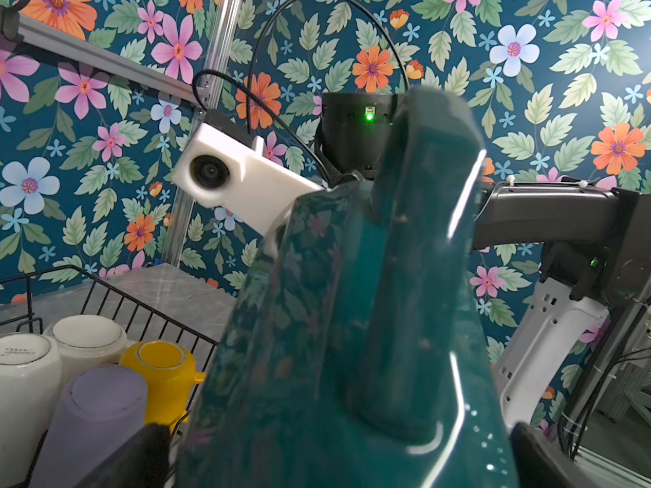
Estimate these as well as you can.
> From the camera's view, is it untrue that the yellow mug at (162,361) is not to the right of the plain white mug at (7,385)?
Yes
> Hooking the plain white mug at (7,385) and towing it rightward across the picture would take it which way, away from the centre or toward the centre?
Toward the centre
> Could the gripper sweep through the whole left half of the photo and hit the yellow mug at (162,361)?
Yes
